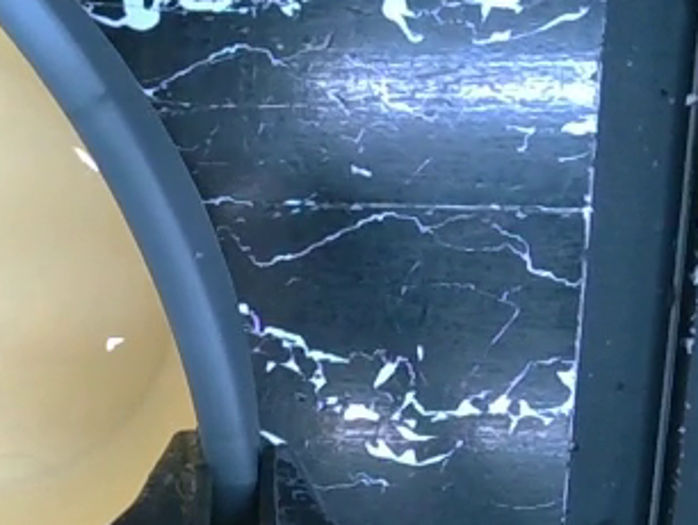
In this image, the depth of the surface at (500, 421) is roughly 37.6 cm.
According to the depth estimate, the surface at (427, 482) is 37.8 cm from the camera.
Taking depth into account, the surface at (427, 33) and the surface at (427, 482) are 18.3 cm apart.
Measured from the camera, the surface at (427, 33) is 35.7 cm away.
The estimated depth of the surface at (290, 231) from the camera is 36.4 cm.
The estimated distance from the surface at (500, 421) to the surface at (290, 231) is 11.8 cm.
